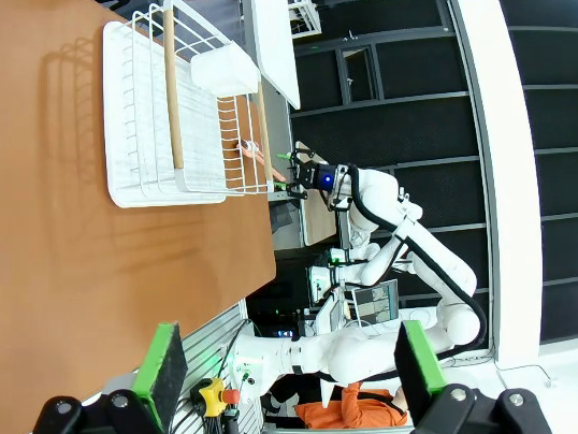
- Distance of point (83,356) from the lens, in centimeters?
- Somewhere near 44.2 cm.
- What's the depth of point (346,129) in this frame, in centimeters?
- Point (346,129) sits about 359.1 cm away.
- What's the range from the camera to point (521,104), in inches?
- Approximately 119.1 in.
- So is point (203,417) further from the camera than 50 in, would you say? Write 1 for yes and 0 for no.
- 0
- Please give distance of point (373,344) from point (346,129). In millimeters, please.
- The distance is about 2899 mm.
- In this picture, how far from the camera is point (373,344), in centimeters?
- Depth: 95.1 cm.
